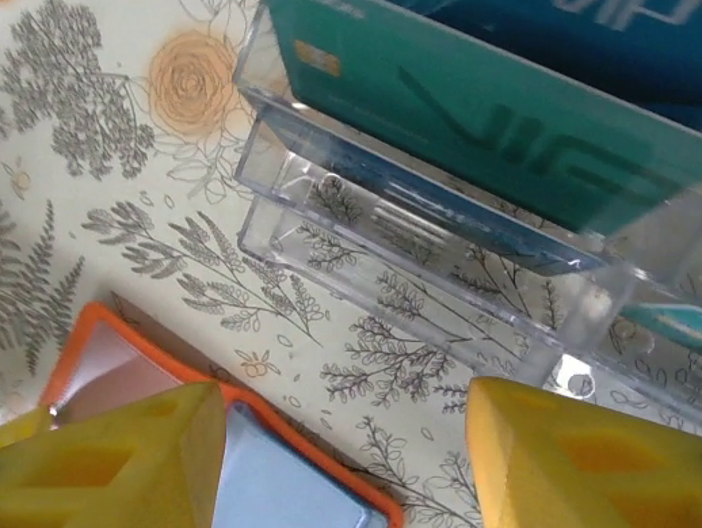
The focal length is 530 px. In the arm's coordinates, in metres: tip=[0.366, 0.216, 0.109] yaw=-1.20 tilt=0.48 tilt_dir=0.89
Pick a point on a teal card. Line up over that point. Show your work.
Teal card: at (541, 140)
Going straight down, the gripper lands at: (409, 295)
Gap right in the image: about 0.034 m
Gap up in the image: about 0.047 m
Image right, in the arm's axes = (cos(yaw), sin(yaw)) = (cos(-1.20), sin(-1.20)) = (0.362, -0.932)
Image up, in the arm's axes = (-sin(yaw), cos(yaw)) = (0.932, 0.362)
Move = gap right * image right + gap up * image up = 0.034 * (0.362, -0.932) + 0.047 * (0.932, 0.362) = (0.056, -0.015) m
Target = tip + move = (0.366, 0.216) + (0.056, -0.015) = (0.422, 0.201) m
Length of the move = sqrt(0.056^2 + (-0.015)^2) = 0.058 m
Lined up to begin with (within 0.02 m)? 0.058 >= 0.02, so no
